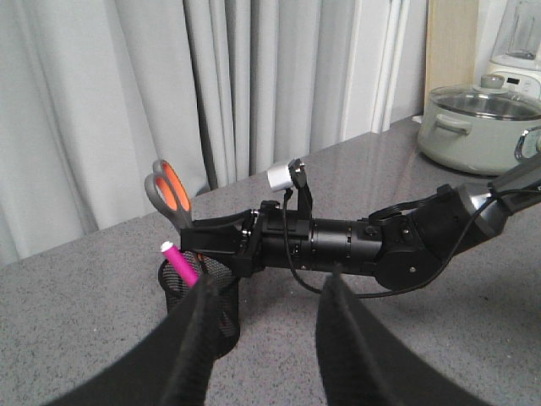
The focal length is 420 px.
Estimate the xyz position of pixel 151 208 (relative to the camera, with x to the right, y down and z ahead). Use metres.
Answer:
(-0.205, 0.038, 0.716)

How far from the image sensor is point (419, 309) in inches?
21.29

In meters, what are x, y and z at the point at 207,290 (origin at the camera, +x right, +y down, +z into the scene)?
(-0.016, 0.027, 0.107)

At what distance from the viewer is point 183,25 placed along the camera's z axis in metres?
0.659

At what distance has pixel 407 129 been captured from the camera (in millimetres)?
1143

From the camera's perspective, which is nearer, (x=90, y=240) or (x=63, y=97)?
(x=63, y=97)

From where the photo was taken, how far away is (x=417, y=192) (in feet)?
2.689

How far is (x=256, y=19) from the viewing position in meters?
0.770

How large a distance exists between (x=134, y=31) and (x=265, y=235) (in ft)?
1.289

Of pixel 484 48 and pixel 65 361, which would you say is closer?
pixel 65 361

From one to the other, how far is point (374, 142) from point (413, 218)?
0.670 metres

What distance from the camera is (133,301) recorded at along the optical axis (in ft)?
1.753

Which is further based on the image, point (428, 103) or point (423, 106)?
point (423, 106)

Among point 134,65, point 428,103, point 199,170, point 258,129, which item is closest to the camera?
point 134,65

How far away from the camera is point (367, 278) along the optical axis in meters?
0.590

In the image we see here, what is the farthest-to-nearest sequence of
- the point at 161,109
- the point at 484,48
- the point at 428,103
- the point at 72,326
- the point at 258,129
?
the point at 484,48, the point at 428,103, the point at 258,129, the point at 161,109, the point at 72,326

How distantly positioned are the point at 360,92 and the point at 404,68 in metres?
0.186

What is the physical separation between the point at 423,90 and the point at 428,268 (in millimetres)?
961

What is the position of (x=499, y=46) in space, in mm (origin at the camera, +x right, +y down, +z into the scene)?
(658, -402, 1214)

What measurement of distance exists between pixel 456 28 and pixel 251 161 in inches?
28.55

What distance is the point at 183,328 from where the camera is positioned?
8.6cm

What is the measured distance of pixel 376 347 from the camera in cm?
8.0

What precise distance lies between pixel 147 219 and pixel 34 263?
0.175 meters
